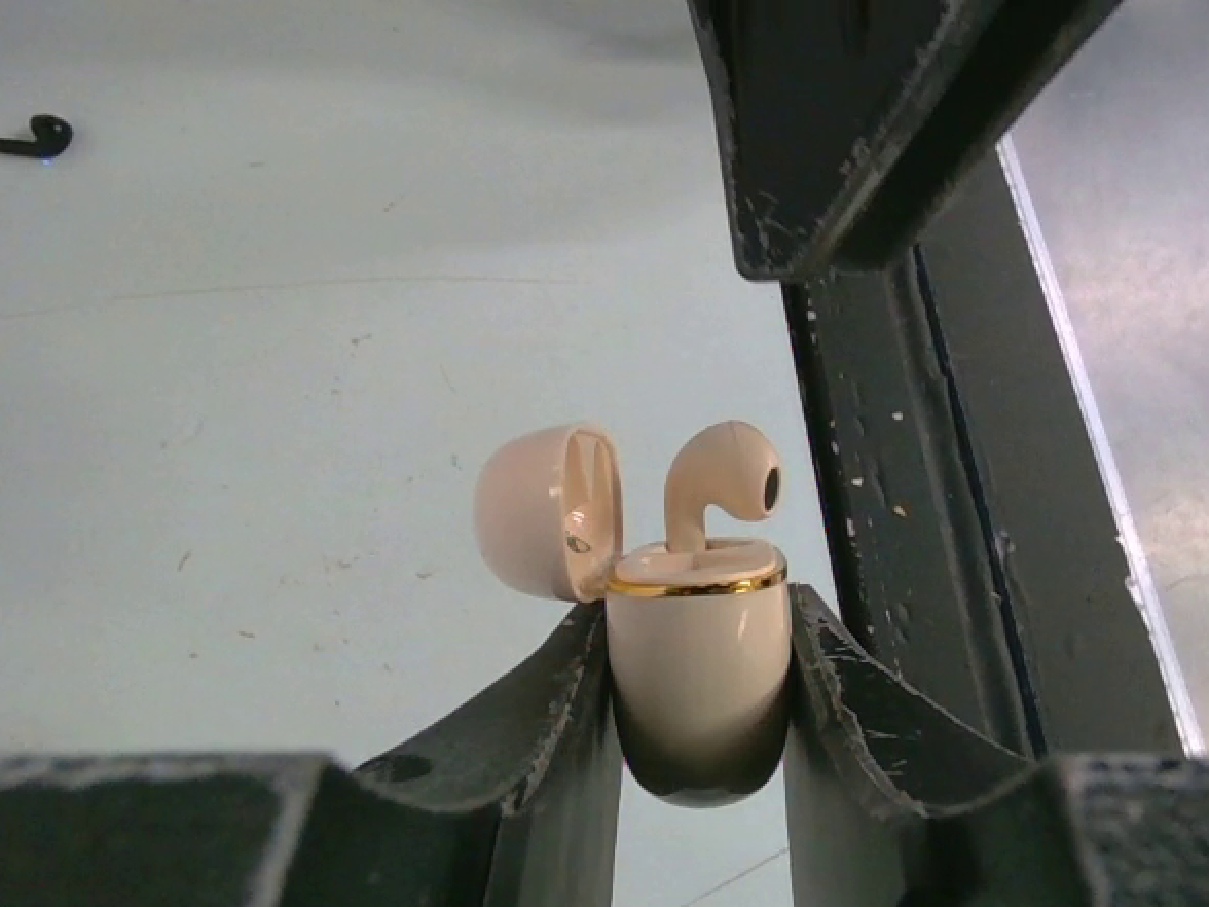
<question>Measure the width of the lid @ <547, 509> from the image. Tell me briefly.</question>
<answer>1.8 cm wide.</answer>
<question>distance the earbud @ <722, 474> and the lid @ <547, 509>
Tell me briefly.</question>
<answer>Best guess: 4.0 cm.</answer>
